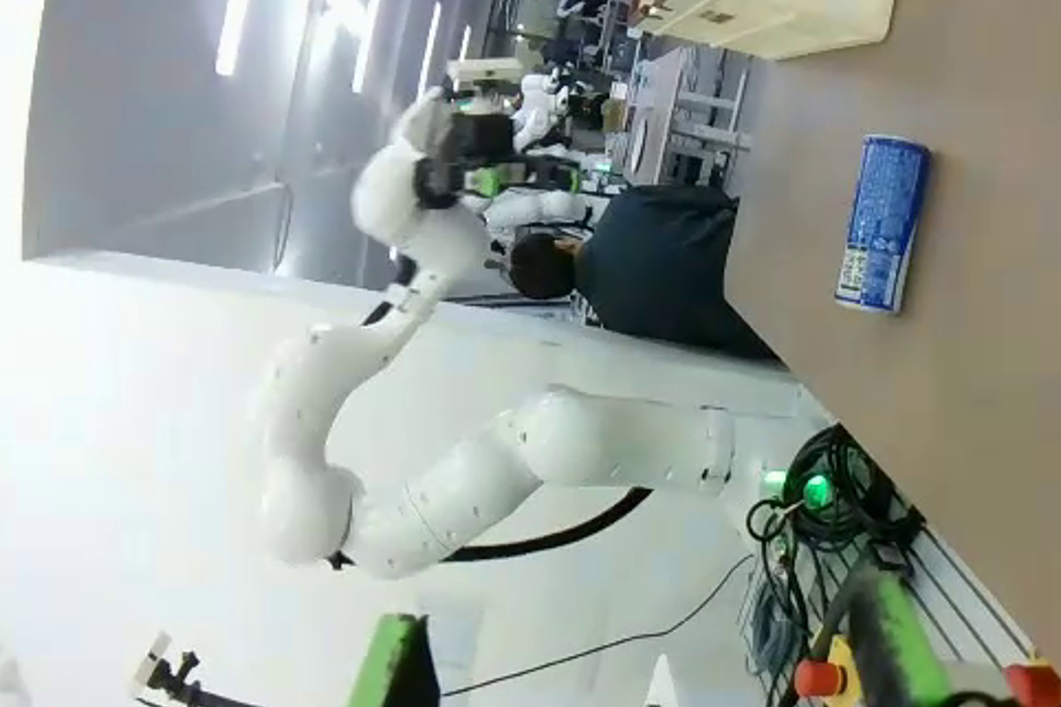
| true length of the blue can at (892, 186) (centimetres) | 13 |
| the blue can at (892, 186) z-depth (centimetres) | 56 |
